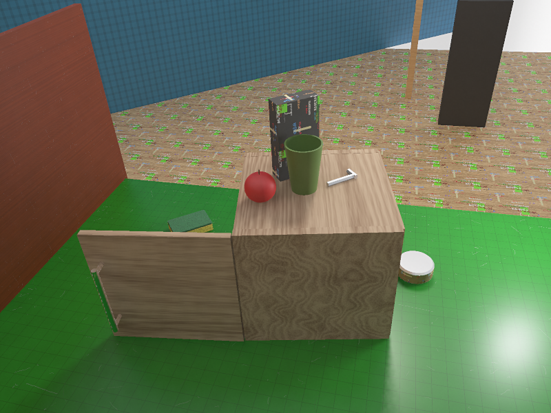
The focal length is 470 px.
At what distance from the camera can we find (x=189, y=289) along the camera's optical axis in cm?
89.9

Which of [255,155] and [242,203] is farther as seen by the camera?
[255,155]

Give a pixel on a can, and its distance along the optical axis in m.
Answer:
(416, 267), 1.084 m

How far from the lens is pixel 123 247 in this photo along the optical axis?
85.1cm

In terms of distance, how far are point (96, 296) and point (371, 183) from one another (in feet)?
2.247

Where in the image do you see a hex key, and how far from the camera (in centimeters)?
[343,179], 94.0 centimeters

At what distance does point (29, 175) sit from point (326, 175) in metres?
0.708

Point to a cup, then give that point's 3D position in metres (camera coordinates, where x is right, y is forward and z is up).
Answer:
(304, 162), at (0.052, 0.861, 0.080)

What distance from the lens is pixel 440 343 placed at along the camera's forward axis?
3.120 feet

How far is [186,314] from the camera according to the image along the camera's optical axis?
0.942 metres

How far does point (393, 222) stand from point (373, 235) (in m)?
0.048

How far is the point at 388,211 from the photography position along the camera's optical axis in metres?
0.856

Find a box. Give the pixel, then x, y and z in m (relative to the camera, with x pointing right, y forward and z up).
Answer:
(290, 124), at (0.028, 0.895, 0.156)

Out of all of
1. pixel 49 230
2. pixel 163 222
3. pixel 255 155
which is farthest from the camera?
pixel 163 222

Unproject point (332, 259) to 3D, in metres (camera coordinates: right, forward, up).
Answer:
(0.102, 0.846, -0.096)

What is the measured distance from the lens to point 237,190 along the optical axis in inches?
57.11

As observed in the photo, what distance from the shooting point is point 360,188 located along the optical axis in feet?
3.023

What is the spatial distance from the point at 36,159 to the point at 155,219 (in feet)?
1.135

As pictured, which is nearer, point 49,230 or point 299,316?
point 299,316

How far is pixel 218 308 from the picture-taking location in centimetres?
92.2

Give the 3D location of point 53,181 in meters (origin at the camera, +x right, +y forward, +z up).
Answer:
(-0.569, 1.207, 0.064)
